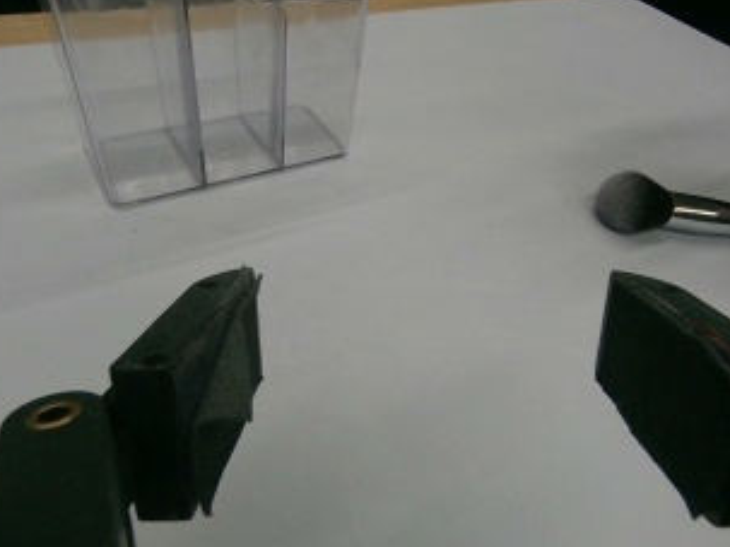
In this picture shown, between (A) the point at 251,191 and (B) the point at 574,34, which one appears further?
(B) the point at 574,34

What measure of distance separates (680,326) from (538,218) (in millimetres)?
212

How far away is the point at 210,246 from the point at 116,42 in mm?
86

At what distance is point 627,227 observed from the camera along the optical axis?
274mm

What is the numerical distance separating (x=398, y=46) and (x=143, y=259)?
0.29 meters

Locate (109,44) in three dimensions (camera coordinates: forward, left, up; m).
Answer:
(0.193, 0.094, 0.084)

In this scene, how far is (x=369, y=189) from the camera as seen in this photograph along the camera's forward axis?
0.905 feet

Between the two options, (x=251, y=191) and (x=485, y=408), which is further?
(x=251, y=191)

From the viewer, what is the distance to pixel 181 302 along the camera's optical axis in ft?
0.28

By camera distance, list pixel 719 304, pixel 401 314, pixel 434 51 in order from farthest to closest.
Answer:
1. pixel 434 51
2. pixel 719 304
3. pixel 401 314

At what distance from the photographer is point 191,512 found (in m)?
0.07

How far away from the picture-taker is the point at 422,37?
1.417 feet

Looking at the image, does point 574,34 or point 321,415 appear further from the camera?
point 574,34

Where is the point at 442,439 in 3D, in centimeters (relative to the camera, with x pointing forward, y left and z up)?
(18.0, -2.7, -5.8)

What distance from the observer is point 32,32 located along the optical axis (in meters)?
0.38

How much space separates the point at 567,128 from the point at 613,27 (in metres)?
0.24

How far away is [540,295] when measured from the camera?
238 millimetres

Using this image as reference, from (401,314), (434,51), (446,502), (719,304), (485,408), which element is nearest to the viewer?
(446,502)

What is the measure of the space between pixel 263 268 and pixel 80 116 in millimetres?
94

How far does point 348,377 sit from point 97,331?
93 millimetres

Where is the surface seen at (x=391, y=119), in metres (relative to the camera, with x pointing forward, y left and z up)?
(0.331, -0.017, 0.098)

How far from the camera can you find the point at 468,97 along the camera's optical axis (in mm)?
368

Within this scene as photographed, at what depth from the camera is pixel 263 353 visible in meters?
0.20
